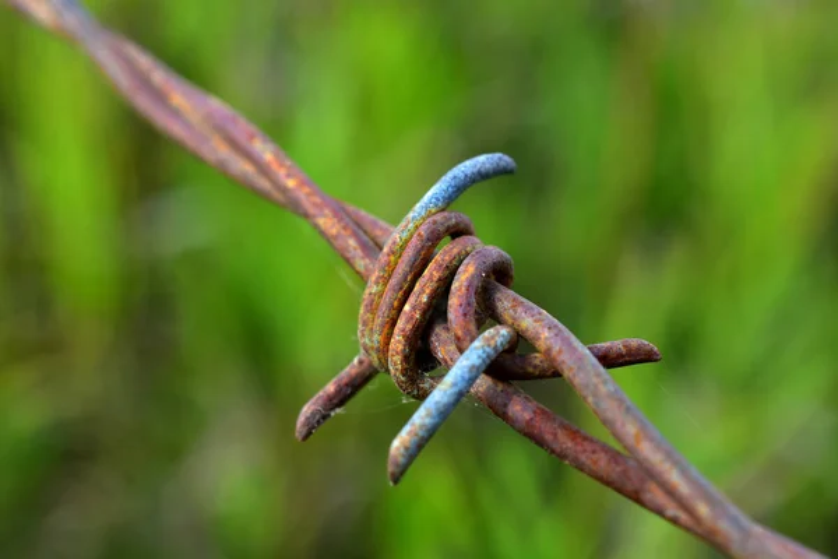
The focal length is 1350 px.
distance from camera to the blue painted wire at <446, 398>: 10.0 centimetres.
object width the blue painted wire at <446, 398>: 0.2 centimetres.
